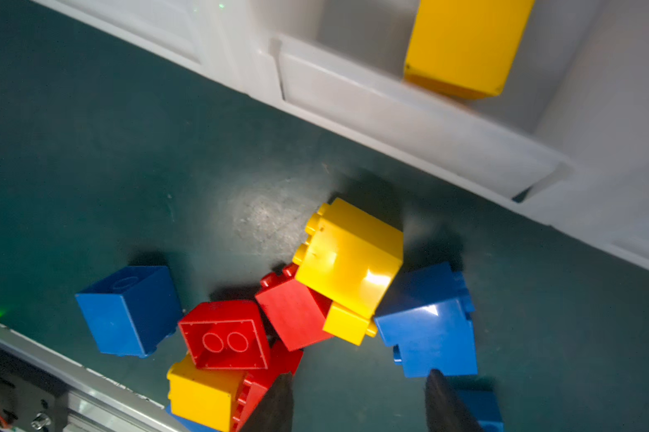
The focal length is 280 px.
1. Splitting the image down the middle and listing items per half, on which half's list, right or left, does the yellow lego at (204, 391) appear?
Left.
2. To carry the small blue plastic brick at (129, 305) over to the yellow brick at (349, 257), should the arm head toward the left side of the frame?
No.
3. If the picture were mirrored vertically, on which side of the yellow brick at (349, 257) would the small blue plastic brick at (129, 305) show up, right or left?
Left.
